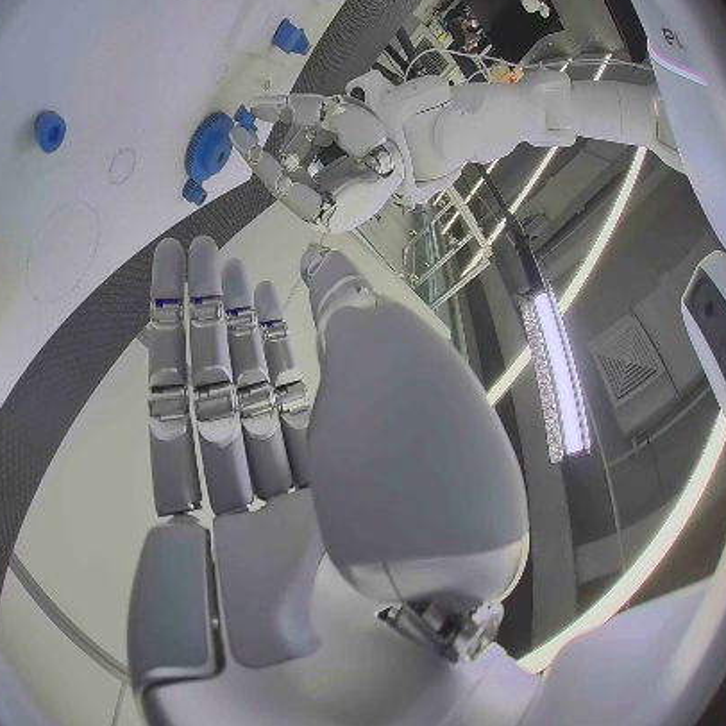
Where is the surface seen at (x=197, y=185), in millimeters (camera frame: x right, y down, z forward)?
(-162, -141, 178)

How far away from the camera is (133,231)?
0.446 feet

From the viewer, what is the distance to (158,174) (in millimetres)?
128

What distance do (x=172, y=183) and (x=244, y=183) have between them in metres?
0.186

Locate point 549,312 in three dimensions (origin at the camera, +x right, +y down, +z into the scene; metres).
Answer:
(0.554, -0.109, 0.595)

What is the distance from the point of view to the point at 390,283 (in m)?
1.303

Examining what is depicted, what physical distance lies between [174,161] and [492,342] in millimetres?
2711

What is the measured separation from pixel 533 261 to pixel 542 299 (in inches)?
3.74

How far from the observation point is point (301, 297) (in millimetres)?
1084

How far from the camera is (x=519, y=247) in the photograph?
2.127ft

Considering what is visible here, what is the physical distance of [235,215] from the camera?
362 millimetres

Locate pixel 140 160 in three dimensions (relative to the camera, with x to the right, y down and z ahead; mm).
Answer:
(-158, -116, 101)

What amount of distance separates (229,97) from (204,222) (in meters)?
0.165

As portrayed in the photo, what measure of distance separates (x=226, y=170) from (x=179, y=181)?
3.67 inches

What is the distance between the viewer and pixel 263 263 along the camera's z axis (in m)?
1.006

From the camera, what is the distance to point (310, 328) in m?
1.091

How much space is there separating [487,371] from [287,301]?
212.0 centimetres

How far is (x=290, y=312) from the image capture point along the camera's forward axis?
41.40 inches
